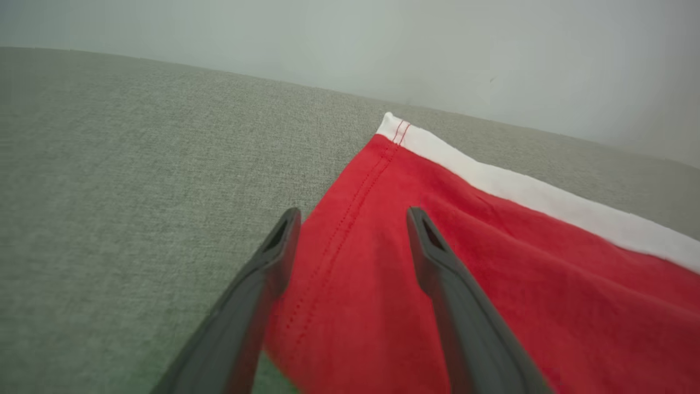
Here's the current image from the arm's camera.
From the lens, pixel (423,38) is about 0.350 m away.
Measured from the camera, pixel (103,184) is 0.108 m away.
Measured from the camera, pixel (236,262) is 0.097 m away.
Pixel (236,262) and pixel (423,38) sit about 0.369 m from each other.
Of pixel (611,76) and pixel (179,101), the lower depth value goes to pixel (179,101).
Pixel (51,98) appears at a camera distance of 0.148 m.
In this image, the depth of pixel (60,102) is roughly 0.146 m.
